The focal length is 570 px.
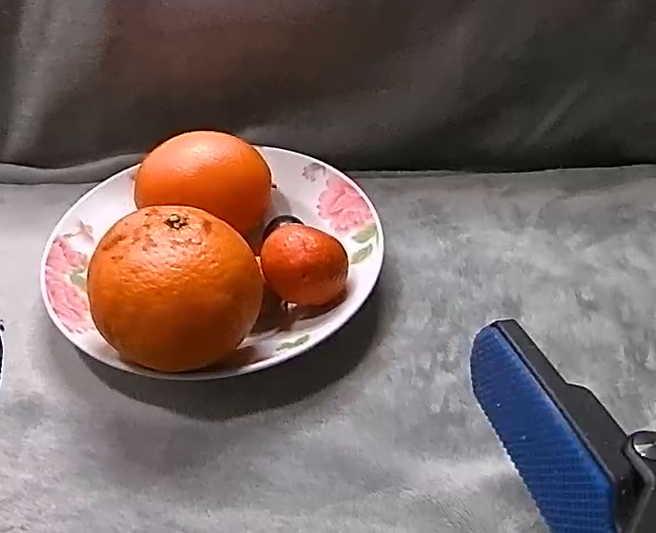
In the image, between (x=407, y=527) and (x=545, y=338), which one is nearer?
(x=407, y=527)

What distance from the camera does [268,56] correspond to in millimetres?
334

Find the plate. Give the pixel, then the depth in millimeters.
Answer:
[345, 214], 312 millimeters

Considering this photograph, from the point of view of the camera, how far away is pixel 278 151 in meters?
0.35

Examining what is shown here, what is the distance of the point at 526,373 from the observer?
0.323ft

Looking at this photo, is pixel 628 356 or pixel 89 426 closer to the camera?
pixel 89 426

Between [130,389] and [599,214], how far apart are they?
0.29 m

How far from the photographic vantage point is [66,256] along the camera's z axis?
11.20 inches

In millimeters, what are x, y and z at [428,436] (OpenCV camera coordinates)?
(44, 73, 234)

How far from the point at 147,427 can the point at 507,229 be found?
0.747ft

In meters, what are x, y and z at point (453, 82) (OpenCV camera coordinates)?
(0.083, -0.114, 0.346)

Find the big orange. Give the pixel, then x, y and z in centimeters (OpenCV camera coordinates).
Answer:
(176, 290), at (-5.5, 0.9, 20.2)

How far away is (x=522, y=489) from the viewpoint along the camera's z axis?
209 millimetres

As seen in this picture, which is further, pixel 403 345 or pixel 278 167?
pixel 278 167

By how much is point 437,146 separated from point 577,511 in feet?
1.06

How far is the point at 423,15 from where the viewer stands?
31.7cm

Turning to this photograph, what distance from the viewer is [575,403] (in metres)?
0.09

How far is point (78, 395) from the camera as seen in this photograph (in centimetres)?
24.8

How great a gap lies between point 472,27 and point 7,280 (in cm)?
32.3
